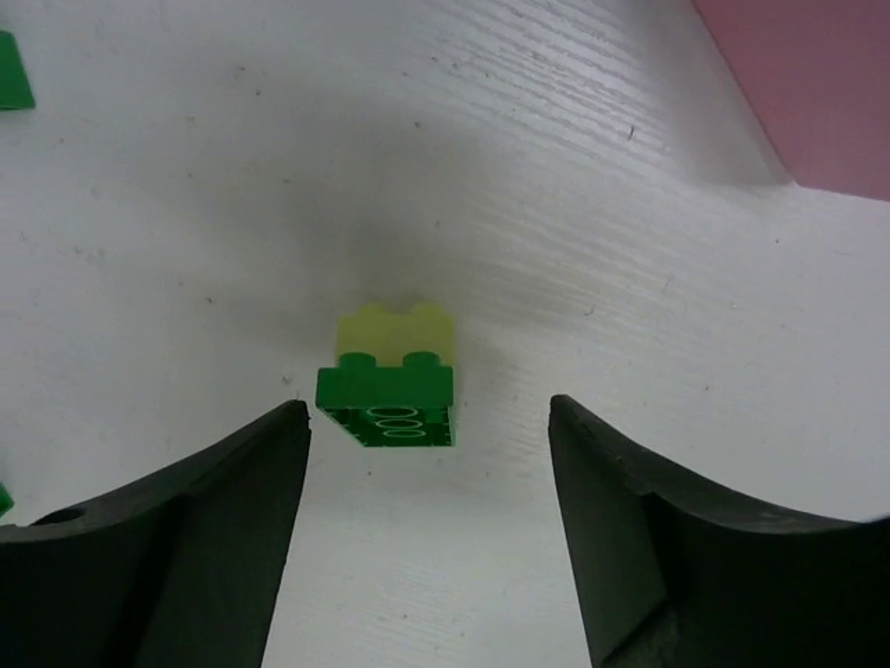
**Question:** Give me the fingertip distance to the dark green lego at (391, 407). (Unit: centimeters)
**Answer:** 1.8 cm

